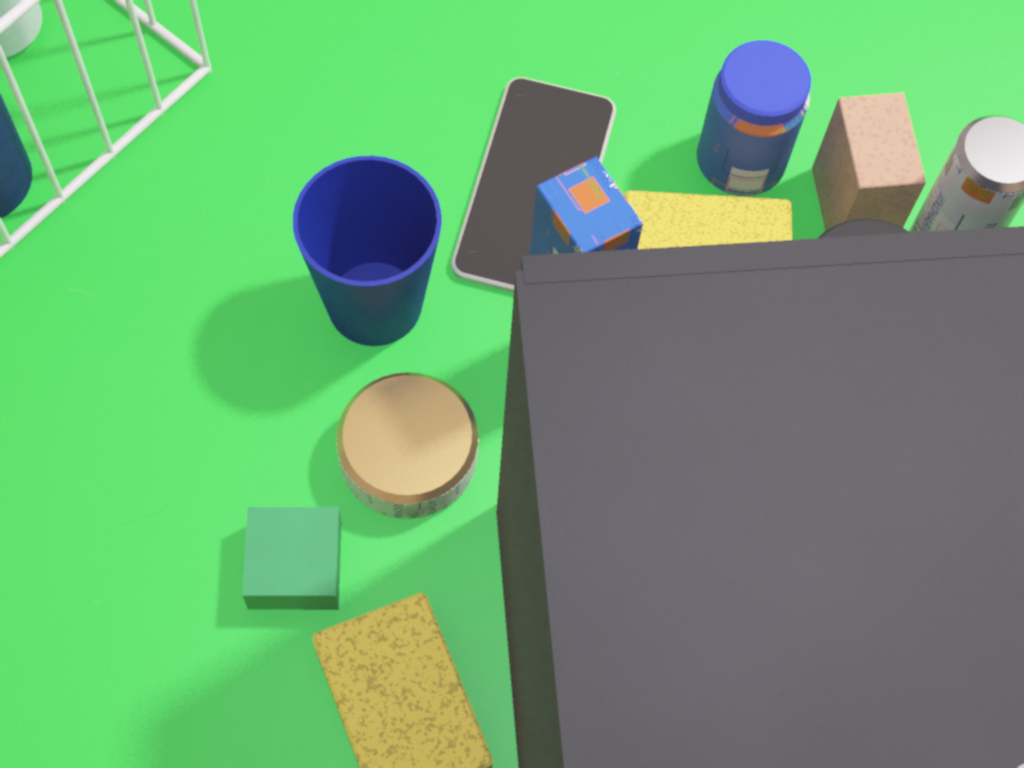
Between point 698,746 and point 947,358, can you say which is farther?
point 947,358

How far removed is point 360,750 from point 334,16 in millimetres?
515

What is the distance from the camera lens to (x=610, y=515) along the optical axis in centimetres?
67.1

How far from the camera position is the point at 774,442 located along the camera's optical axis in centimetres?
68.7

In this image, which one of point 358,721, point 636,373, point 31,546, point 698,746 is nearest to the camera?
point 698,746

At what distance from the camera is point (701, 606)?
0.66m

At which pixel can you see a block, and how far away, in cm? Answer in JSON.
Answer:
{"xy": [292, 558], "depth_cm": 95.7}

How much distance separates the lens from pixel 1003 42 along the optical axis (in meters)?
1.16

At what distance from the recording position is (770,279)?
718 millimetres

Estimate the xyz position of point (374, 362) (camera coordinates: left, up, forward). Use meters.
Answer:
(0.087, 0.014, 1.041)

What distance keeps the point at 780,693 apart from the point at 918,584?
0.07 meters

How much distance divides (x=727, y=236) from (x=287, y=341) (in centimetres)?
28.7

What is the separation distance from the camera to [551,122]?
1108 mm

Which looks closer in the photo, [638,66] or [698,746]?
[698,746]

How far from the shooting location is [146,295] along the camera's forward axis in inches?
41.52

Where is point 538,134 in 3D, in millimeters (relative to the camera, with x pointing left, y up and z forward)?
(-18, 167, 1104)

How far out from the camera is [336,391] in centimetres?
103.2

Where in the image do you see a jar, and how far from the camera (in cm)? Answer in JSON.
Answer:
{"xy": [753, 117], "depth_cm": 101.3}

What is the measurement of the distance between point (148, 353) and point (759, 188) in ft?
1.34
